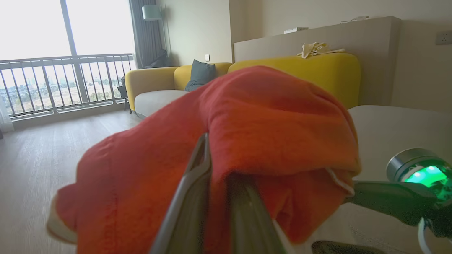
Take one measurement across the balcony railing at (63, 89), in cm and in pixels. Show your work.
Physical size ≈ 78.3 cm
Opposite edges: (61, 56), (65, 108)
Apparent size = √((65 - 61)² + (108 - 56)²) = 52 px
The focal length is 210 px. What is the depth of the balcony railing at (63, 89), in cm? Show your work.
Distance = focal length × physical size / apparent size = 210 × 78.3 / 52 = 316.2 cm
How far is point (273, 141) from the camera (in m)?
0.08
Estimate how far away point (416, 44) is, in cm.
138.5
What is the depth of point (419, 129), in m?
0.71
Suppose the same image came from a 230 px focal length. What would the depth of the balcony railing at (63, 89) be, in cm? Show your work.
Distance = focal length × physical size / apparent size = 230 × 78.3 / 52 = 346.3 cm
